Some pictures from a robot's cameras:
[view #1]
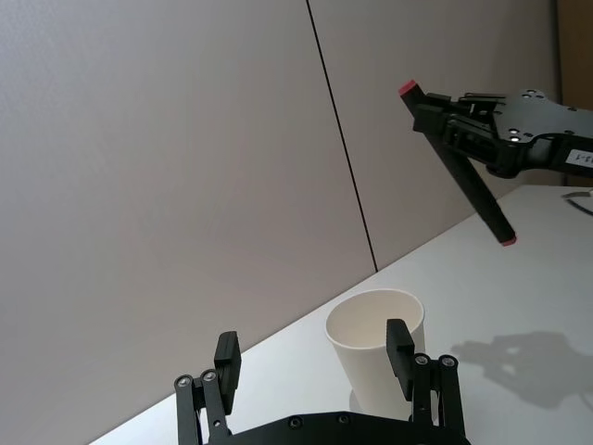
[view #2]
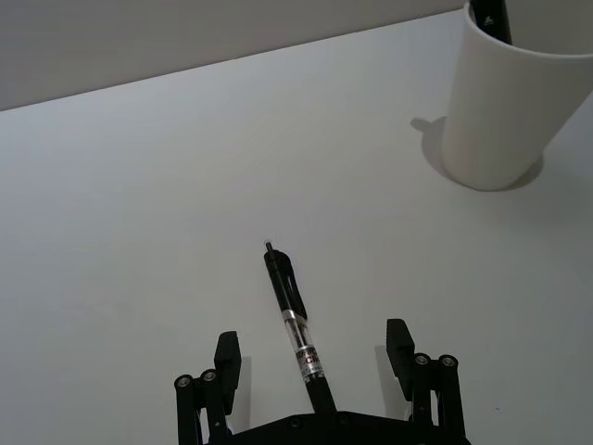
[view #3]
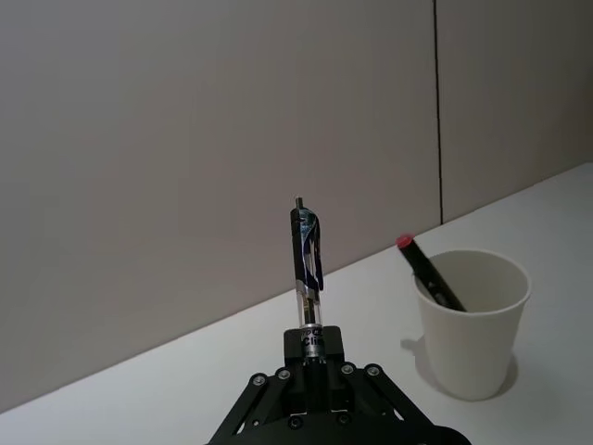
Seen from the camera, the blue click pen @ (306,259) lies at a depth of 18.5 cm.
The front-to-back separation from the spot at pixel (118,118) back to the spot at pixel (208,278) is 10.0 cm.
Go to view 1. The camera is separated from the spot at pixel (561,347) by 37.2 cm.
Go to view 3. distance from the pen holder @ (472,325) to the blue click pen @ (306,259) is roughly 15.7 cm
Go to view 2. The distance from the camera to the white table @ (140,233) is 26.1 cm.
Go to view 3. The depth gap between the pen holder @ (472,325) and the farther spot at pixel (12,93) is 4.7 cm.
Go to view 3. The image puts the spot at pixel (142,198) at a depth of 38.7 cm.
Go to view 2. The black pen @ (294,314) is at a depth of 21.8 cm.
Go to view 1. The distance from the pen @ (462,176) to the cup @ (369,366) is 16.5 cm.
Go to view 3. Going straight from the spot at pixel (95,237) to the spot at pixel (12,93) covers 15.0 cm.
